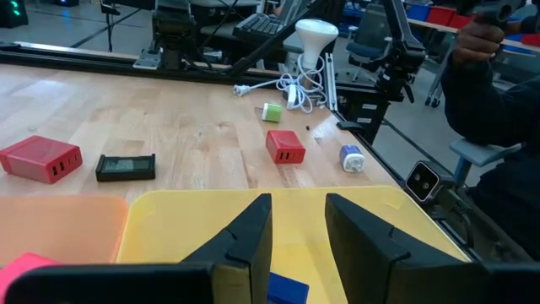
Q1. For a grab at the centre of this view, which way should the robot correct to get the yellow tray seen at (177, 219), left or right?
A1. left

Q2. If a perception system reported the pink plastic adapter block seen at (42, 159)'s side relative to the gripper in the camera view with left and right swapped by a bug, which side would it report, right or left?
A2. right

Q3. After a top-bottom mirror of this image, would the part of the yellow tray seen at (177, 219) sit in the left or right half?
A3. left

